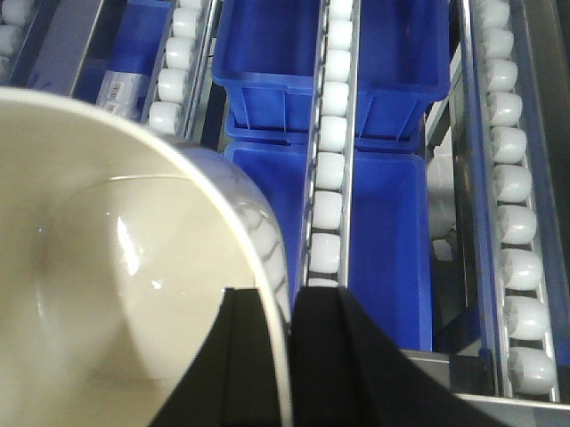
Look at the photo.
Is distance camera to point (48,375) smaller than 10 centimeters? No
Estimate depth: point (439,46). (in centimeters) Its depth is about 67.5 centimeters.
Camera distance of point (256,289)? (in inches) The camera is 4.3 inches from point (256,289).
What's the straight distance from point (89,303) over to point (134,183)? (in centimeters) It comes to 5.3 centimeters.
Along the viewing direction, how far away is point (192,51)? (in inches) The depth is 16.6 inches.
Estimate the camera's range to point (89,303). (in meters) The depth is 0.179 meters.
